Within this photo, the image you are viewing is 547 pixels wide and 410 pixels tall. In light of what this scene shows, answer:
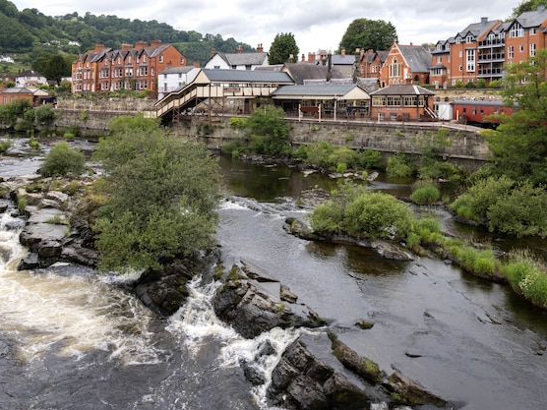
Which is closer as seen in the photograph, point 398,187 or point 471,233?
point 471,233

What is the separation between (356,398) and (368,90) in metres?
55.9

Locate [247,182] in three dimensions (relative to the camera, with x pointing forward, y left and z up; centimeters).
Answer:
(5253, 231, 201)

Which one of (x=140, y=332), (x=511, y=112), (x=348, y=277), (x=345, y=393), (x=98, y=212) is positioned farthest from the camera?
(x=511, y=112)

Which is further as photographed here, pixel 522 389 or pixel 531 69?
pixel 531 69

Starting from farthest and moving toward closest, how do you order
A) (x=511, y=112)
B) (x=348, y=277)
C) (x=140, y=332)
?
(x=511, y=112)
(x=348, y=277)
(x=140, y=332)

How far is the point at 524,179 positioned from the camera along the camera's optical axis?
4142cm

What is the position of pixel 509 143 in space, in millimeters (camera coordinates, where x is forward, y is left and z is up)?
(43111, -17232, 4534)

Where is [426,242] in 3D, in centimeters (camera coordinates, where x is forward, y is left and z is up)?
(3260, -845, -206)

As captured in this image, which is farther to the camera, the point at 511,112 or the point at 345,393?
the point at 511,112

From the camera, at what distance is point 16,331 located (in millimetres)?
23823

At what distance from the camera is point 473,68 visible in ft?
255

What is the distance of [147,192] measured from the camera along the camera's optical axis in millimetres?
30191

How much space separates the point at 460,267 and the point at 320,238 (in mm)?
8230

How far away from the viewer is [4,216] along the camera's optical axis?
3808cm

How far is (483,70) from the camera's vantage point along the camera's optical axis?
76855 millimetres

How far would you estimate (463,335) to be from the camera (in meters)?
22.5

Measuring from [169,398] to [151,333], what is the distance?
4.81 metres

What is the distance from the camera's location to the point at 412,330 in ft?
74.7

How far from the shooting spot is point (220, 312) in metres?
25.1

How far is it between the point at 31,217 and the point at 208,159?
11472 mm

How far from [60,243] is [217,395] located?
56.0 ft

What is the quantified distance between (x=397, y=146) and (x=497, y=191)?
2139 centimetres
